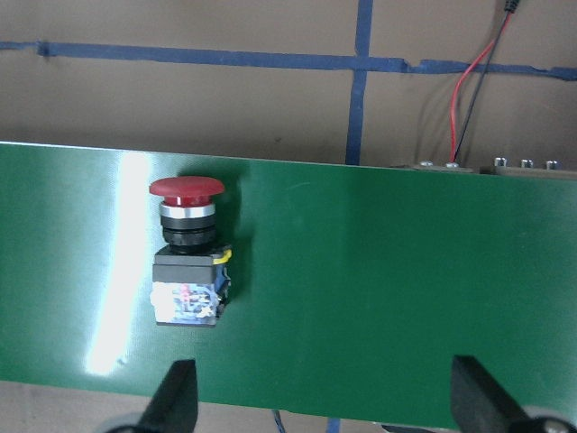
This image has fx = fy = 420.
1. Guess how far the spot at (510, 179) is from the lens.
0.231 metres.
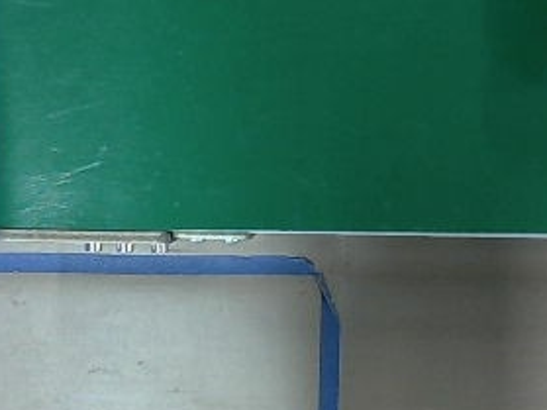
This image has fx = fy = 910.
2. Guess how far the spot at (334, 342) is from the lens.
0.456 metres.
